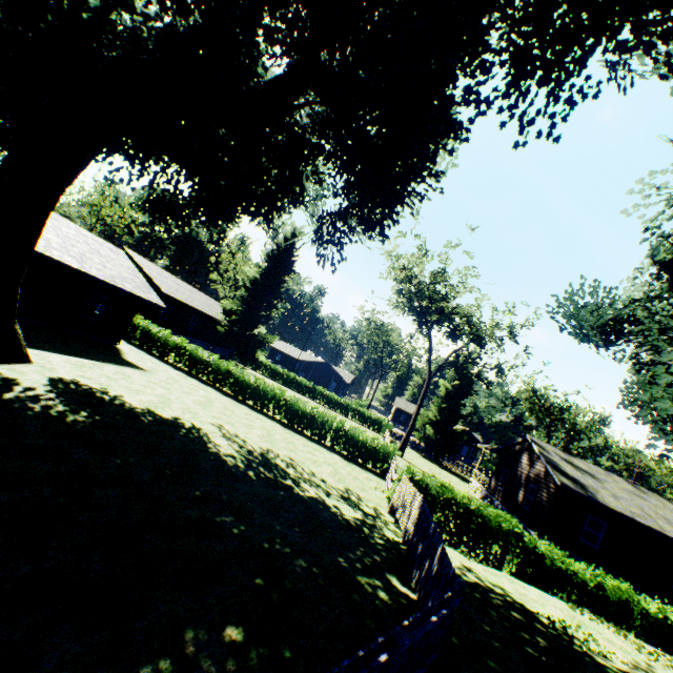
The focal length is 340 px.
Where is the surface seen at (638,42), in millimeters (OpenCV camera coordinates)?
(4934, -4797, 5492)

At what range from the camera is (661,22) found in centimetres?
642

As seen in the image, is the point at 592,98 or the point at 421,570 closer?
the point at 421,570

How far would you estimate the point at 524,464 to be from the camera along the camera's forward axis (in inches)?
1000

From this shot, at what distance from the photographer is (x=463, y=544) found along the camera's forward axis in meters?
13.8

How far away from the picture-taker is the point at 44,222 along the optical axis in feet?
36.6

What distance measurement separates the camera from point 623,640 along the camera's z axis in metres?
8.72

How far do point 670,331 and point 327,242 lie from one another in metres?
15.3

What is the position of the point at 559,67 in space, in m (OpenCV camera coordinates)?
(4.78, -5.75, 7.20)

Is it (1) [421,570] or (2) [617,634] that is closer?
(1) [421,570]

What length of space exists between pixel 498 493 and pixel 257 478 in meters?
23.7

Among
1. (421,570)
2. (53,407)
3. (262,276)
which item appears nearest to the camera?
(421,570)

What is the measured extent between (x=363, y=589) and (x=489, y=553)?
9996 mm

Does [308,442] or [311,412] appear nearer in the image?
[308,442]

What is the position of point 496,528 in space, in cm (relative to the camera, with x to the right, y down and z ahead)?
(653, 782, 1370)

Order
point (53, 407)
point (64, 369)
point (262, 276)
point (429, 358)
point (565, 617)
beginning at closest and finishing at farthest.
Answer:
point (565, 617) → point (53, 407) → point (64, 369) → point (429, 358) → point (262, 276)

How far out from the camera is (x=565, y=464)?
74.0ft

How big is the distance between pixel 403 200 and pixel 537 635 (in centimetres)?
1346

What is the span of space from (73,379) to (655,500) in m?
34.3

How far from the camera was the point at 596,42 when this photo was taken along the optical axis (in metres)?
7.21

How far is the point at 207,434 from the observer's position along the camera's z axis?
13539 millimetres

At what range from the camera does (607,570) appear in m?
19.3

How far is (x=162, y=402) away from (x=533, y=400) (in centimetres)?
6512
